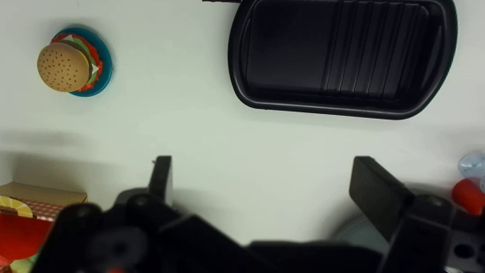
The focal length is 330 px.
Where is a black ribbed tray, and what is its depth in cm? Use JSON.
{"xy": [289, 47], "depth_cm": 43.3}
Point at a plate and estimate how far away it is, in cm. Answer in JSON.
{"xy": [360, 238], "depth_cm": 51.0}
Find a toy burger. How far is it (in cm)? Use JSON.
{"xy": [63, 67], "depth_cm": 43.0}
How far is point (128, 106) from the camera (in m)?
0.51
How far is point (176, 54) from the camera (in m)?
0.47
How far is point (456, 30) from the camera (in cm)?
37.9
